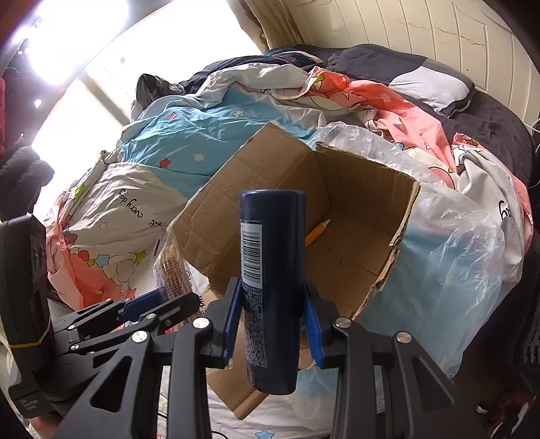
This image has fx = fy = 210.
To grasp the dark blue bottle, what opening width is needed? Answer in a sentence. I'd estimate 0.030 metres.
I need to know which is nearer the camera, the dark blue bottle or the cardboard box. Answer in a sentence. That would be the dark blue bottle.
Estimate how far the cardboard box near <366, 199> lies from the dark blue bottle near <272, 217> in the physical scene. Answer in a sentence. I'd say 0.272 metres.
